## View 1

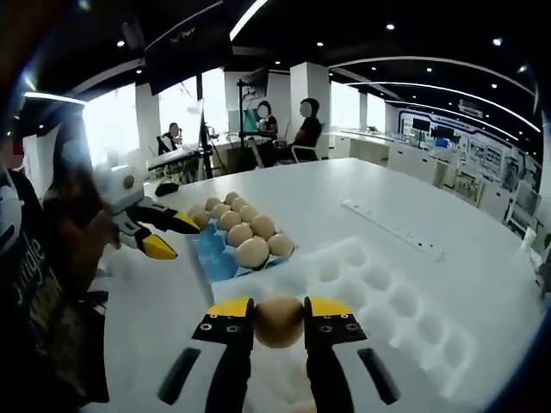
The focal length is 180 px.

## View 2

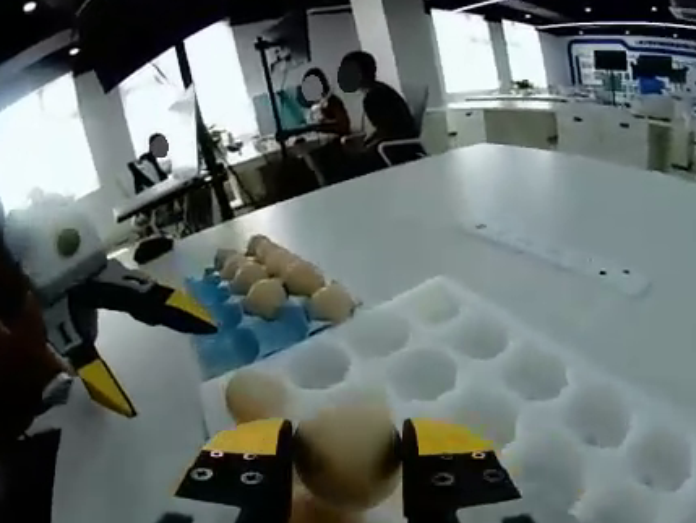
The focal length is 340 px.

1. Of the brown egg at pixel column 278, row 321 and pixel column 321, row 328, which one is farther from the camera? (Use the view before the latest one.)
The brown egg at pixel column 278, row 321
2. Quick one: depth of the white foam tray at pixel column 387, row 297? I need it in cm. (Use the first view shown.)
17.8 cm
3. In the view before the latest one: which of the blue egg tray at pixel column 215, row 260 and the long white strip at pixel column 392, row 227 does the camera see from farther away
The long white strip
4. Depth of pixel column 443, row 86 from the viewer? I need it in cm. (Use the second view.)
438.9 cm
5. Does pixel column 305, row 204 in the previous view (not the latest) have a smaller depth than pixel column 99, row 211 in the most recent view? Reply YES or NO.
YES
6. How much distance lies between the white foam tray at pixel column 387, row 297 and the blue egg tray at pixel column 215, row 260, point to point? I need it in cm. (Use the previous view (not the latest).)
24.8 cm
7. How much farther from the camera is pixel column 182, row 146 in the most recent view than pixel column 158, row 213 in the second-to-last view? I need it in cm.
64.3 cm
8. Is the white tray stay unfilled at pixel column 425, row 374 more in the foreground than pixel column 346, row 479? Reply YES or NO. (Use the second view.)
NO
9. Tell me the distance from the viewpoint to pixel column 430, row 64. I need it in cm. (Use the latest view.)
408.1 cm
